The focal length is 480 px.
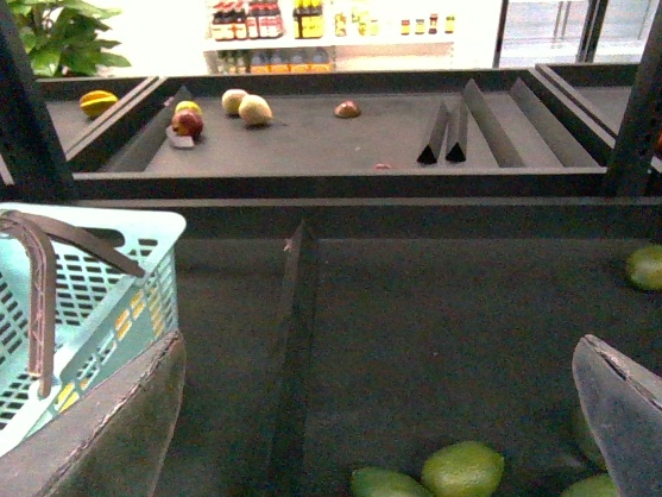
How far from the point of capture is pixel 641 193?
84.9 centimetres

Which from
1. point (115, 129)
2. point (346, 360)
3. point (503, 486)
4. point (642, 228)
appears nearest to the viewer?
point (503, 486)

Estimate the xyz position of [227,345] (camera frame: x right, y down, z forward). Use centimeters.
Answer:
(-14.3, 13.4, 66.0)

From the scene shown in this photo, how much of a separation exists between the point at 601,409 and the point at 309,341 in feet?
1.862

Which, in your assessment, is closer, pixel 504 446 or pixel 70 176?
pixel 504 446

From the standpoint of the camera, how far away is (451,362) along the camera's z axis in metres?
0.615

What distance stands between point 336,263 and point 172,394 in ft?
2.319

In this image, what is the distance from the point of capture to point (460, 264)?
786 mm

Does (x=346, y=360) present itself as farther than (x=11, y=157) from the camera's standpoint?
No

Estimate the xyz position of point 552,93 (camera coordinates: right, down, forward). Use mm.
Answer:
(637, -447, 1338)

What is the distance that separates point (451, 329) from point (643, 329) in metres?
0.265

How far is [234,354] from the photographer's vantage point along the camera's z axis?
25.41 inches

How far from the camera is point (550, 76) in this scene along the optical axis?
1441 millimetres

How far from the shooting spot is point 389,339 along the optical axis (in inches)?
25.81

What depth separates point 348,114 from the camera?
57.94 inches

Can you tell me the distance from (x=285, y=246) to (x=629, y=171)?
62.7 cm

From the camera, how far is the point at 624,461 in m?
0.083

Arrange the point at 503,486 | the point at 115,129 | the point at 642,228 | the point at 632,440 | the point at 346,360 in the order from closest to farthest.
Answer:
the point at 632,440
the point at 503,486
the point at 346,360
the point at 642,228
the point at 115,129

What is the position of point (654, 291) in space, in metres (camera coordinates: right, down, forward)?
(0.495, 0.066, 0.710)

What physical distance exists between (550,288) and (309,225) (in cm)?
41.4

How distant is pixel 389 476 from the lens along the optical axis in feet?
1.446

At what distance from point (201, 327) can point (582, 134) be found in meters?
1.002

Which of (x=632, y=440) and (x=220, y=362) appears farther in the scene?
(x=220, y=362)
